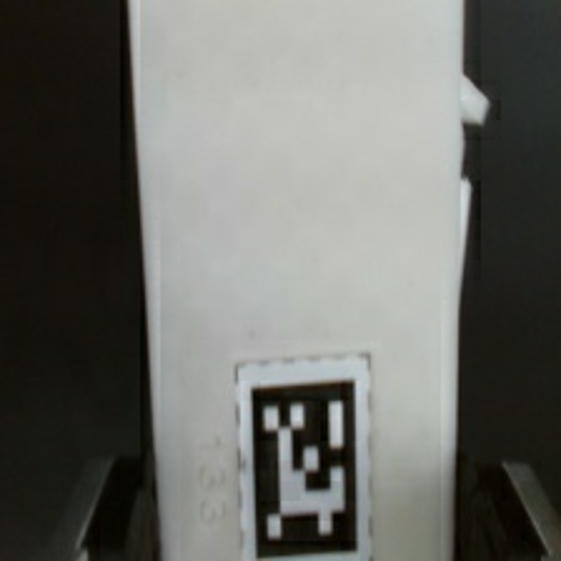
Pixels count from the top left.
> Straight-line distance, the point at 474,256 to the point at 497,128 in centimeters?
4.5
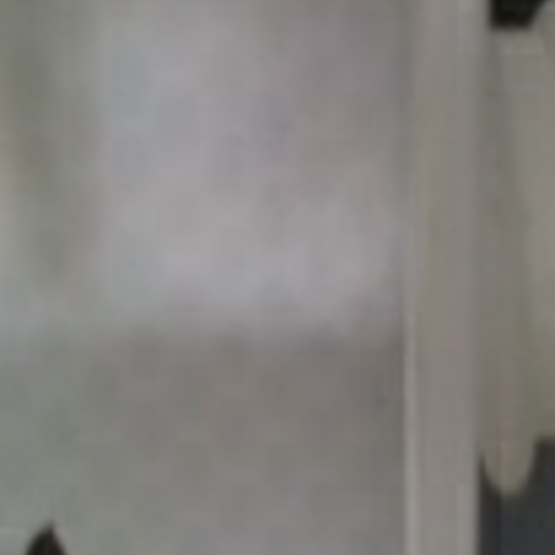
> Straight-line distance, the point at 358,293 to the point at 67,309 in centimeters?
3.7
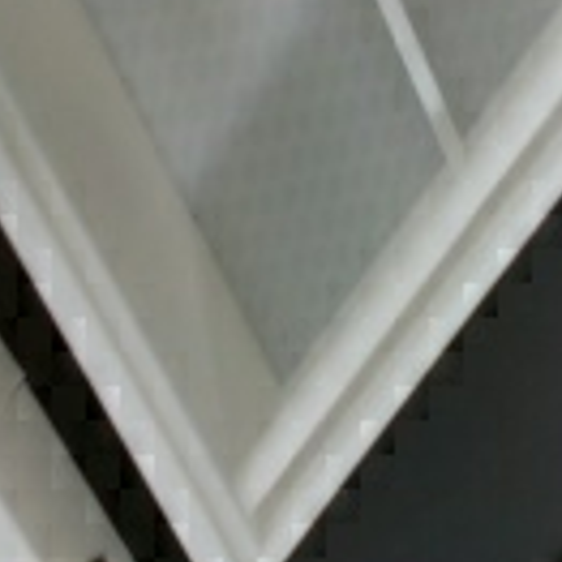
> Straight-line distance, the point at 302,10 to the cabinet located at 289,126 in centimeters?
1.8
